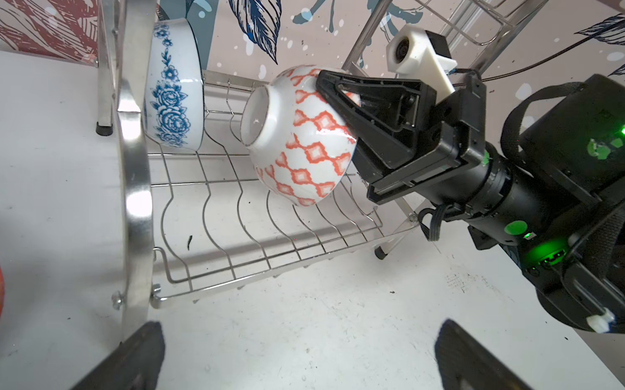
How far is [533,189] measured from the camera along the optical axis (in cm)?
21.5

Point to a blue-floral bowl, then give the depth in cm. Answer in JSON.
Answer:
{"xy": [170, 103], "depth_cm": 21.6}

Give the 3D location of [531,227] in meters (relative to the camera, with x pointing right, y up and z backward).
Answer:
(0.163, -0.022, -0.221)

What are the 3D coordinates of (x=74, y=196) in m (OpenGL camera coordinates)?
(-0.222, -0.001, -0.249)

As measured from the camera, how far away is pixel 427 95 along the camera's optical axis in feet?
0.665

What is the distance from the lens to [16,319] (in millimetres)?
184

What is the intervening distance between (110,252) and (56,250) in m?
0.037

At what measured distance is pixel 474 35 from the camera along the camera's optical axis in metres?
0.686

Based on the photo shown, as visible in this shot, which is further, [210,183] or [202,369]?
[210,183]

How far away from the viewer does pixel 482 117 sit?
0.585 feet

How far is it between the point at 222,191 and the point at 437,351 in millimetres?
289

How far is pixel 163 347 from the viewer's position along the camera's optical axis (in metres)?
0.097

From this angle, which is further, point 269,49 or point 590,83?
point 269,49

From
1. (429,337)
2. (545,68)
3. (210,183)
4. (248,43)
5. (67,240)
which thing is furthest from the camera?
(545,68)

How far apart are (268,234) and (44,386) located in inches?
8.24

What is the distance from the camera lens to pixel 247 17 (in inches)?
18.35

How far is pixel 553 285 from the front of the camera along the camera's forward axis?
0.211 m

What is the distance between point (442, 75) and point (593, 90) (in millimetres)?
90

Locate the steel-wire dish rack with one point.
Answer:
(136,171)
